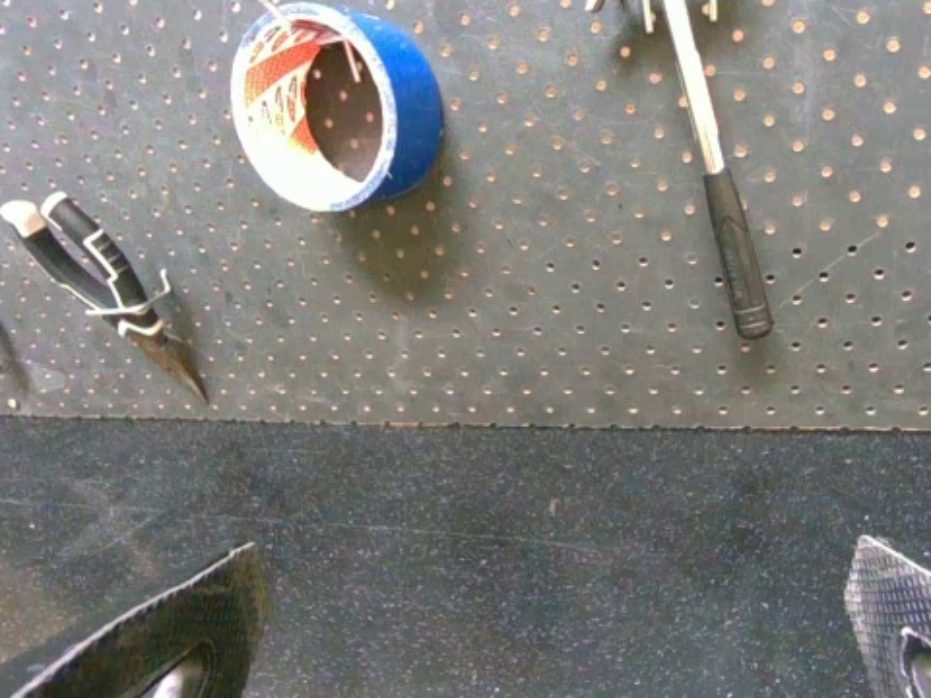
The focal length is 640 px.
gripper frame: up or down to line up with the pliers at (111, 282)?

down

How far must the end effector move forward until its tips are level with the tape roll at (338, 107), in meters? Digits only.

0.295

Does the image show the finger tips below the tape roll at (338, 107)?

yes

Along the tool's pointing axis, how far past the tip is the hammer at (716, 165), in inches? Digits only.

9.6

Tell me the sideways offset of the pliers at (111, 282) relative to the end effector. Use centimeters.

left 28.5

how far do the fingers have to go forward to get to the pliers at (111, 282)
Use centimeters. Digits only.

29.1

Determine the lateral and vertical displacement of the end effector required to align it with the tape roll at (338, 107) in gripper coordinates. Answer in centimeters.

left 12.6 / up 2.9

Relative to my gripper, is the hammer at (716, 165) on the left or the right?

right

